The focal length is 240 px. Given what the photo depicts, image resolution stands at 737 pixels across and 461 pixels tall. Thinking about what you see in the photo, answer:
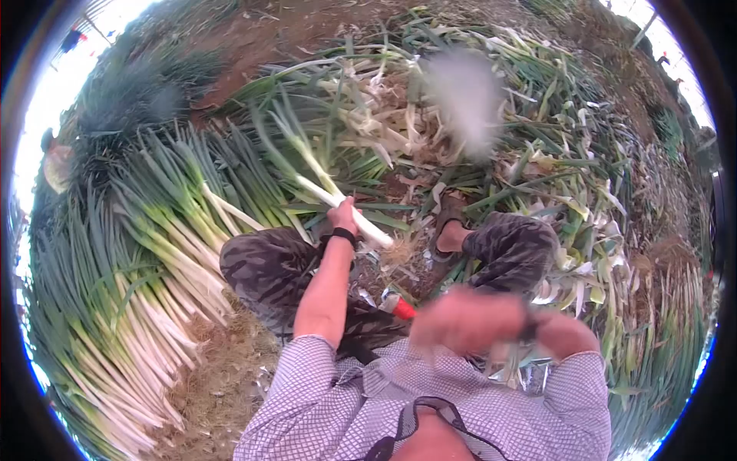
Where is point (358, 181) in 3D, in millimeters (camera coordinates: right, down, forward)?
(-36, -183, 885)

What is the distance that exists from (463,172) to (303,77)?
0.85 metres

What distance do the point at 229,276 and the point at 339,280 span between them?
214mm

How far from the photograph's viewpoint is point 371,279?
2.758ft

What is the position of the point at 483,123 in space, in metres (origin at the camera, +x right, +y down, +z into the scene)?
(0.478, -0.436, 0.817)

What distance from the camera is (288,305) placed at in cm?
41.7

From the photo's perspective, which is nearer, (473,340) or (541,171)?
(473,340)

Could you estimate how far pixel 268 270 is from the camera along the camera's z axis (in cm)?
41.9

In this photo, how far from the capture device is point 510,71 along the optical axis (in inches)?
33.72

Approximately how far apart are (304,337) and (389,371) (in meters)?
0.15

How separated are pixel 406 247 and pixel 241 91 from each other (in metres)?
1.11

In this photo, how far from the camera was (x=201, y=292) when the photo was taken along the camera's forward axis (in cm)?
58.2

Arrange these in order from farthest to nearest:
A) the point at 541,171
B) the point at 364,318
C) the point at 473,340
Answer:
the point at 541,171, the point at 364,318, the point at 473,340

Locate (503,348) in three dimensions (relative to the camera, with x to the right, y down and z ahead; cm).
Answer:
(19.1, 16.9, 26.2)

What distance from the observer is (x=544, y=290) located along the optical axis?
1.582 ft

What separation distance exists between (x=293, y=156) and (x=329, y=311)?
646mm

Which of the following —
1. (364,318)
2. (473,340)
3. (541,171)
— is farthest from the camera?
(541,171)

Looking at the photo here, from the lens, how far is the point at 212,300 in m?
0.59

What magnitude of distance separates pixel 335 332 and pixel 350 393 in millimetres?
120

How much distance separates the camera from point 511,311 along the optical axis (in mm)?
233

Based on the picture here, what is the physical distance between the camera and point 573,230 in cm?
51.4
